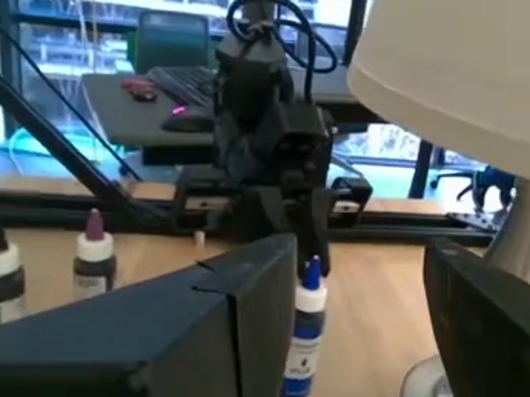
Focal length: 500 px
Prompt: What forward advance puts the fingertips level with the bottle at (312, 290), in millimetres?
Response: 224 millimetres

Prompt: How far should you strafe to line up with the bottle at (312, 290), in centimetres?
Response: 1.7 centimetres to the left

